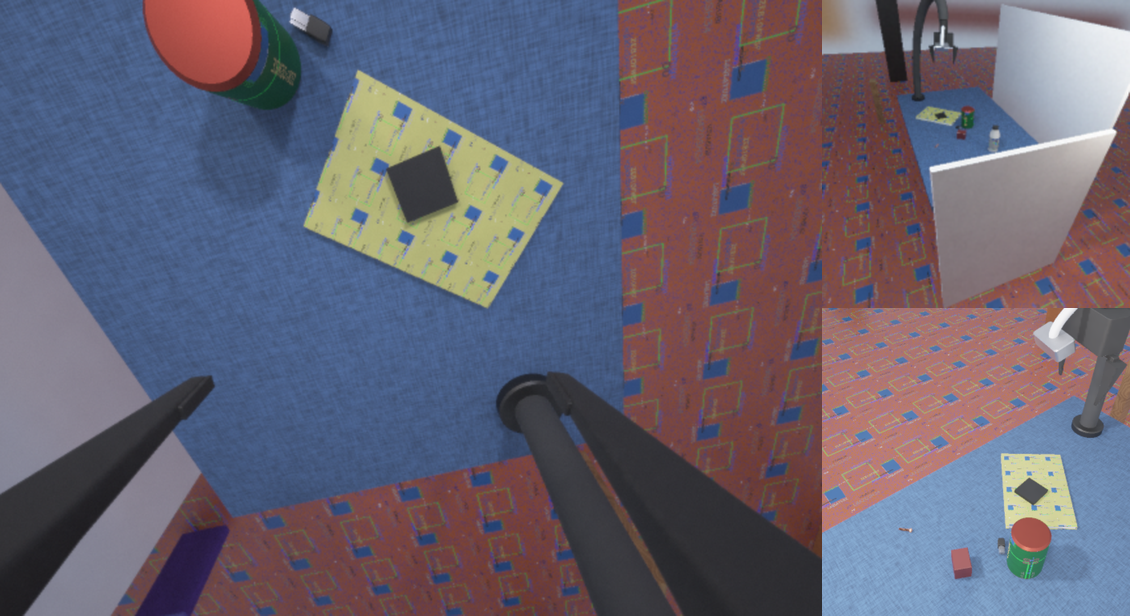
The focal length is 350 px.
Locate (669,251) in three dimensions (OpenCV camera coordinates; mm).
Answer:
(768, -167, 1032)

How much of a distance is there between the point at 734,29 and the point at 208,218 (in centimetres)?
121.4

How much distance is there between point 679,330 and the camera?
3.736 feet

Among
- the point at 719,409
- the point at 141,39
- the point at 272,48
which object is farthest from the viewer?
the point at 719,409

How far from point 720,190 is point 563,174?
935 millimetres

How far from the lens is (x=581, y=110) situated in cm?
34.7

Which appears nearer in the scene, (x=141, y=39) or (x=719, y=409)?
(x=141, y=39)

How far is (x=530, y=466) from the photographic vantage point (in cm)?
136.4

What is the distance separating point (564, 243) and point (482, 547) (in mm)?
1631

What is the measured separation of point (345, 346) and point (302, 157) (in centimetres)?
22.3

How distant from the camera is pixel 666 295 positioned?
1.087 meters

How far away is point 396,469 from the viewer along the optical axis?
1.749 ft

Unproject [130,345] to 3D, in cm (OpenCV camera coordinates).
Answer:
(-35.1, 4.6, 43.7)

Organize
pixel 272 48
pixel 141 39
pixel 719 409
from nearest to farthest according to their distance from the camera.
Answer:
pixel 272 48 → pixel 141 39 → pixel 719 409

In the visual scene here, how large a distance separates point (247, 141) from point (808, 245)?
1.515 metres

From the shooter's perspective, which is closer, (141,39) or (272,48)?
(272,48)

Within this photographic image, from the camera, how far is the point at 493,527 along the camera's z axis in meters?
1.503

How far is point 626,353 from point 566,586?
51.55 inches

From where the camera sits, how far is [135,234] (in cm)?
38.4

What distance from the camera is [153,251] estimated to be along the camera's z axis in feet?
1.285

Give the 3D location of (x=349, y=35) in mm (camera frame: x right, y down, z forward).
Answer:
(-55, -249, 318)

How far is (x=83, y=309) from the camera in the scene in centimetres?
55.1

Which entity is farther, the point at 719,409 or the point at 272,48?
the point at 719,409
